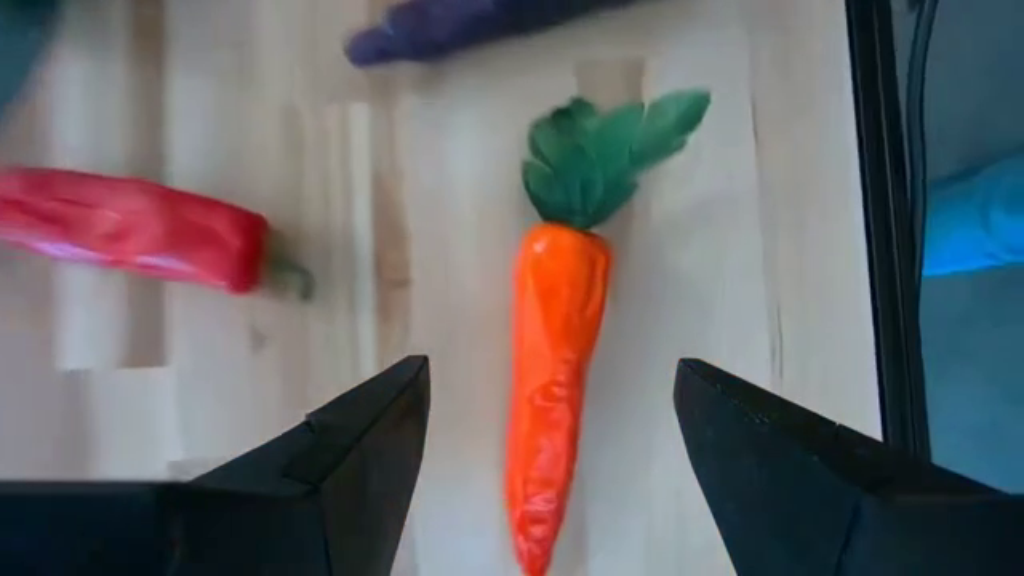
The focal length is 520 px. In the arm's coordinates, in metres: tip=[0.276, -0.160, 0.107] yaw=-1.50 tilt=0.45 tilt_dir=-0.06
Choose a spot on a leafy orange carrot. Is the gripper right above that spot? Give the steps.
Leafy orange carrot: pixel (551, 384)
Where the gripper would land: (528, 364)
Gap right in the image: about 0.008 m
Gap up in the image: about -0.009 m
Image right, in the arm's axes = (cos(yaw), sin(yaw)) = (cos(-1.50), sin(-1.50)) = (0.071, -0.997)
Image up, in the arm's axes = (-sin(yaw), cos(yaw)) = (0.997, 0.071)
Move = gap right * image right + gap up * image up = 0.008 * (0.071, -0.997) + (-0.009) * (0.997, 0.071) = (-0.008, -0.009) m
Goal = tip + move = (0.276, -0.160) + (-0.008, -0.009) = (0.268, -0.169) m
Length of the move = sqrt((-0.008)^2 + (-0.009)^2) = 0.012 m
Lined up (within 0.02 m)? 0.012 < 0.02, so yes
